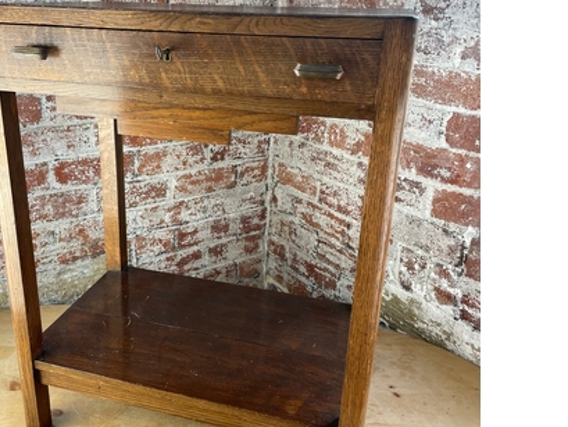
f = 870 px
How far is the drawer front at (190, 61) located from the metal drawer handle at (318, 71)? Answer: It comes to 0.17 m.
Of the lower shelf and the metal drawer handle at (318, 71), is the latter farther from the camera? (yes/no) Answer: No
What's the range from the camera to the spot at (79, 355)? Answer: Approximately 1.37 m.
How far is the drawer front from me, looking through this camera? Answer: 1.14 m from the camera.
Give me the range from the camera to the spot at (113, 388). Answer: It's about 1.33 m away.
Guess how far the spot at (14, 18) is from the lens. Answer: Looks like 1.20 m.
Let me know whether the spot at (421, 270) is farther from the camera than 3.4 m. (yes/no) Answer: No
